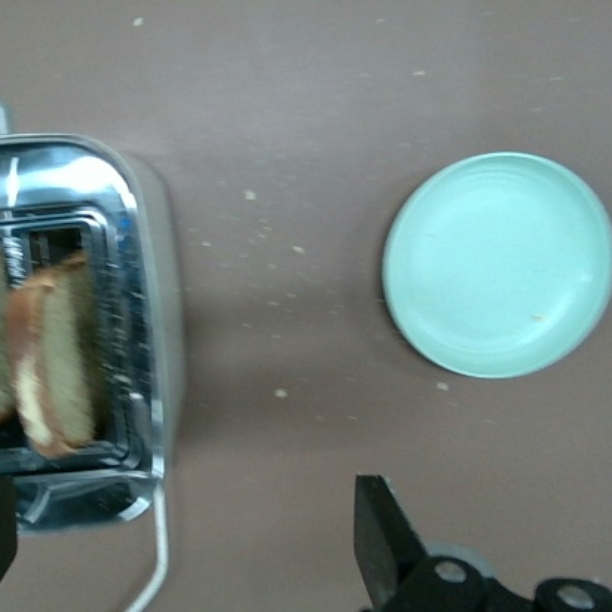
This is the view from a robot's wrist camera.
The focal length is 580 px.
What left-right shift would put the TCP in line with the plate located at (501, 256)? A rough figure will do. From here, 26 cm to the right.
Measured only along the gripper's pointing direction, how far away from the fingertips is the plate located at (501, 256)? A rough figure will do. Something like 35 cm.
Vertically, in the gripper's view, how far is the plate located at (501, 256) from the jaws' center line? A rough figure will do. Estimate: 4 cm up.
